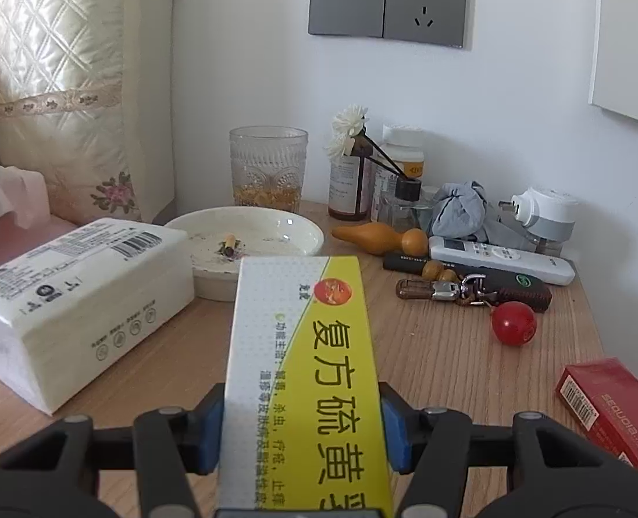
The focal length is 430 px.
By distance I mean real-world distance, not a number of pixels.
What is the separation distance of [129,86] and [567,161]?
50.7cm

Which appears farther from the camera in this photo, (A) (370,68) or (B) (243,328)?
(A) (370,68)

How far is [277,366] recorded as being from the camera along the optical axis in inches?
4.76

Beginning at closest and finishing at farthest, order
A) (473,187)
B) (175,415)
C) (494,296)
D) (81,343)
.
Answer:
(175,415)
(81,343)
(494,296)
(473,187)

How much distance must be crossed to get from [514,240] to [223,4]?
1.454 feet

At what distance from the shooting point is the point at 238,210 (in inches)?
15.88

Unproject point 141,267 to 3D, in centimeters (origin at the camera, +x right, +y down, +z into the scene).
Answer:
(-10.2, 0.4, 23.6)

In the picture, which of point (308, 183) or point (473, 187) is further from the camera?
point (308, 183)

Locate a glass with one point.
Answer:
(269,167)

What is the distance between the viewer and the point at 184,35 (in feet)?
1.657

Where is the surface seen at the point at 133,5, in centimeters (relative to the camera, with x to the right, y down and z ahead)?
(-21.7, -31.0, 42.1)

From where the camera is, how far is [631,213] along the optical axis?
15.65 inches

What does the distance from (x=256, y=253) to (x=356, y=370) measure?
261 mm

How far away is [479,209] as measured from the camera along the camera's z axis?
0.388m

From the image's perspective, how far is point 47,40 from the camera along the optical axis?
1.363 ft

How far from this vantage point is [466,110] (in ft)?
1.420

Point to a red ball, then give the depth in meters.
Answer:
(514,324), 0.270 meters

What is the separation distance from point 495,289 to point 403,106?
0.787 feet

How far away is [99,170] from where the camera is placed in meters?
0.477

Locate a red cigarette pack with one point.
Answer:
[624,417]

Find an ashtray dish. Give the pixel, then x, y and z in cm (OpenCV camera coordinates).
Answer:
(252,243), at (-5.9, -1.4, 38.2)

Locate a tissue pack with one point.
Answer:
(77,307)

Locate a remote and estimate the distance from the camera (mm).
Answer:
(496, 257), 372 mm
